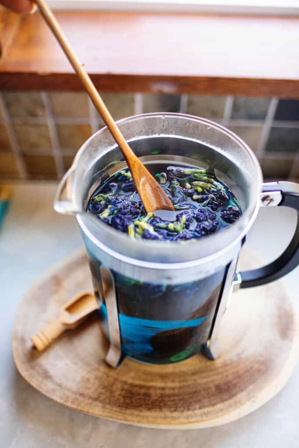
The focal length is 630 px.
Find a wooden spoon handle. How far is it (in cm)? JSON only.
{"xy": [48, 334], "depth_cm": 54.0}
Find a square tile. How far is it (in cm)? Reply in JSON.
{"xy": [24, 104], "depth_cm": 65.0}
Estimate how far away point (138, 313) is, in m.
0.476
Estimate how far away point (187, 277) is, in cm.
44.5
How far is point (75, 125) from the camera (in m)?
0.667
